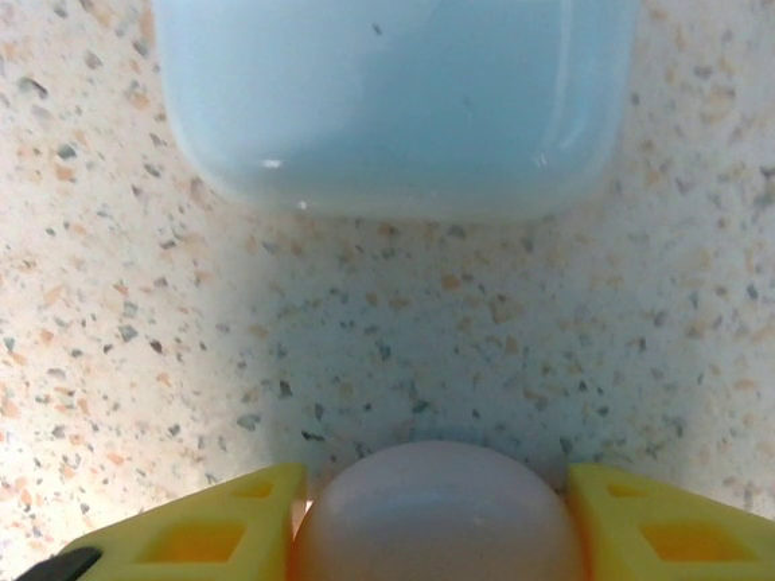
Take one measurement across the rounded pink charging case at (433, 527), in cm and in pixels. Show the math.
True size ≈ 4.2 cm
Endpoints: (303, 527), (572, 527)
Size in the image = 572 - 303 = 269 px
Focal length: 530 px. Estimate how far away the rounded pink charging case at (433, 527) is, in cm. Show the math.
Depth = focal length · true size / size in the image = 530 · 4.2 / 269 = 8.3 cm
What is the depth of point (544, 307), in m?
0.086
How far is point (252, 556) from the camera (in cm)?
6.4
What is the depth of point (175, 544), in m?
0.071
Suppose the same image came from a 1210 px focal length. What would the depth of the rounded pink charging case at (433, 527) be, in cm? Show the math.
Depth = focal length · true size / size in the image = 1210 · 4.2 / 269 = 18.9 cm
